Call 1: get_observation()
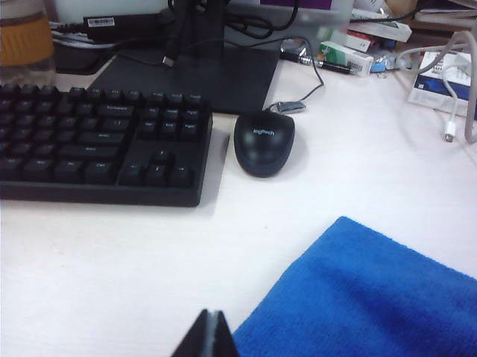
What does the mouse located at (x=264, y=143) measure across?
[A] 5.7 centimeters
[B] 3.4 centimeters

[A] 5.7 centimeters

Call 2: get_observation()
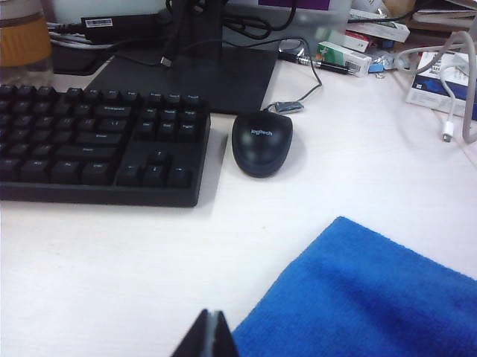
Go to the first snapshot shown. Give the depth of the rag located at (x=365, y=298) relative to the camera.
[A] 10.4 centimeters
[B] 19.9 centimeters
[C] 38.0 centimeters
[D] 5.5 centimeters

[B] 19.9 centimeters

